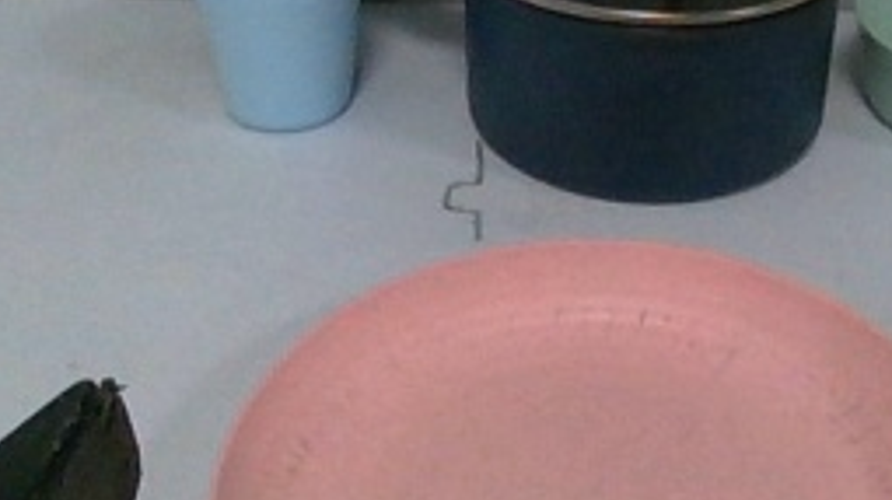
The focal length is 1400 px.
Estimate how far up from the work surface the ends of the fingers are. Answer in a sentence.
I'd estimate 26.3cm.
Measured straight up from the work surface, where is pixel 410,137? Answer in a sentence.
Its height is 0.0cm.
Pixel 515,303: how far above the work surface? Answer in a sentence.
Its height is 1.6cm.
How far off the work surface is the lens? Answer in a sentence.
The camera is at 33.3cm.
